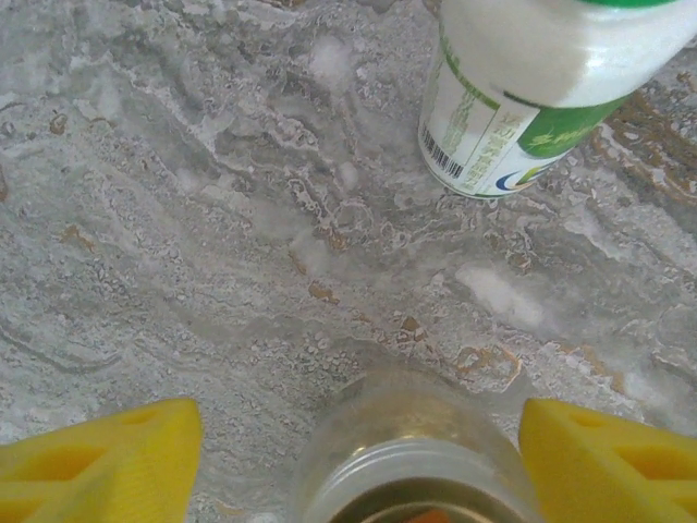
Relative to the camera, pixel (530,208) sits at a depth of 16 cm.
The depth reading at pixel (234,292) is 16 cm.
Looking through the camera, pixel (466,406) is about 15 cm away.
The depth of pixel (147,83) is 17 cm.
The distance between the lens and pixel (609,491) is 6 cm.
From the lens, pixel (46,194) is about 17 cm away.
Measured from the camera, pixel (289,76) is 17 cm away.
